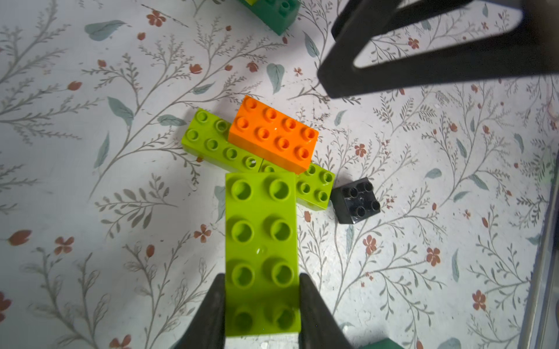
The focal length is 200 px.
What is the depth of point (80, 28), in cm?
16.6
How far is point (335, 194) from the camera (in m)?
0.175
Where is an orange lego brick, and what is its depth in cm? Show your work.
Location: (265, 131)
Edge pixels: (235, 117), (312, 154)
Span in the image = sqrt((312 - 235)**2 + (154 - 117)**2) = 85 px
Real span ~ 6.2 cm
Distance = focal length * real span / span in the image = 200 * 6.2 / 85 = 14.6 cm
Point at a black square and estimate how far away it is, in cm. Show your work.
Location: (356, 204)
Edge pixels: (334, 209), (374, 195)
Span in the image = sqrt((374 - 334)**2 + (209 - 195)**2) = 42 px
Real span ~ 3.7 cm
Distance = focal length * real span / span in the image = 200 * 3.7 / 42 = 17.6 cm
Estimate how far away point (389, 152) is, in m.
0.208
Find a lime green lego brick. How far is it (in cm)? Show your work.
Location: (261, 206)
Edge pixels: (225, 254), (297, 253)
Span in the image = sqrt((297 - 225)**2 + (254 - 253)**2) = 72 px
Real span ~ 3.1 cm
Distance = focal length * real span / span in the image = 200 * 3.1 / 72 = 8.6 cm
